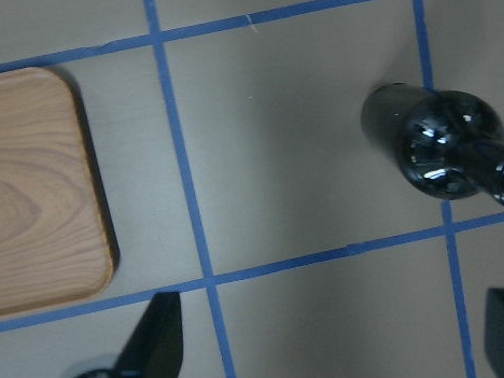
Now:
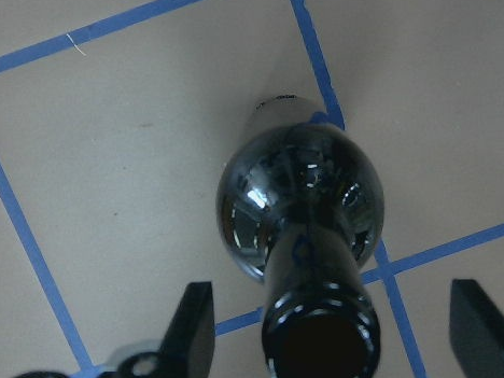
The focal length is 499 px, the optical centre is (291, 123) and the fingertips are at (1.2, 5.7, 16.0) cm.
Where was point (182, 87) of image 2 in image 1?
[324, 66]
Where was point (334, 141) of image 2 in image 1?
[476, 101]
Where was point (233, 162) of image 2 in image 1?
[405, 116]
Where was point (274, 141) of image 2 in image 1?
[435, 102]
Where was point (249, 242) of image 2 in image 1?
[420, 160]
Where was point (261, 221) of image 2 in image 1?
[437, 146]
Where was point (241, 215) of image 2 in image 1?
[419, 146]
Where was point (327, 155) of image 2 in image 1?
[475, 109]
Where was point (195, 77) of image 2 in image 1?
[335, 60]
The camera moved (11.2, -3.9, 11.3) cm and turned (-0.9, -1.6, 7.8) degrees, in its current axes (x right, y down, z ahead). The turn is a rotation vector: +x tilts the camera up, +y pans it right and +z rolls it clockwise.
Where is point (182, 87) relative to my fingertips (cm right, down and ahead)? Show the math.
Match in image 1: (324, 66)
Lens distortion: small
Corrected for the turn = (324, 66) rotated by (0.9, 1.6, -7.8) degrees = (329, 53)
Parallax in x = 329 - 182 = 147 px
Pixels from centre = 329 - 291 = 38 px
Depth = (focal length * move right - pixels from centre * move ahead) / parallax = (499 * 11.2 - 38 * 11.3) / 147 = (5588.8 - 429.4) / 147 = 5159.4 / 147 = 35.1 cm
Right of the camera = (x - centre x) * depth / focal length = (182 - 291) * 35.1 / 499 = -7.7 cm
Down from the camera = (y - centre y) * depth / focal length = (87 - 123) * 35.1 / 499 = -2.5 cm
Offset = (right, down, depth) - fingertips = (-7.7, -2.5, 35.1) - (1.2, 5.7, 16.0) = (-8.9, -8.2, 19.1) cm
If I closed now, would that point be between the fingertips? no
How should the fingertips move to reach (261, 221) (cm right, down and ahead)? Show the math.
Match in image 1: (437, 146)
Lens distortion: small
Corrected for the turn = (437, 146) rotated by (0.9, 1.6, -7.8) degrees = (453, 117)
Parallax in x = 453 - 261 = 192 px
Pixels from centre = 453 - 291 = 162 px
Depth = (focal length * move right - pixels from centre * move ahead) / parallax = (499 * 11.2 - 162 * 11.3) / 192 = (5588.8 - 1830.6) / 192 = 3758.2 / 192 = 19.6 cm
Right of the camera = (x - centre x) * depth / focal length = (261 - 291) * 19.6 / 499 = -1.2 cm
Down from the camera = (y - centre y) * depth / focal length = (221 - 123) * 19.6 / 499 = 3.8 cm
Offset = (right, down, depth) - fingertips = (-1.2, 3.8, 19.6) - (1.2, 5.7, 16.0) = (-2.4, -1.9, 3.6) cm
If I closed now, would that point be between the fingertips? no
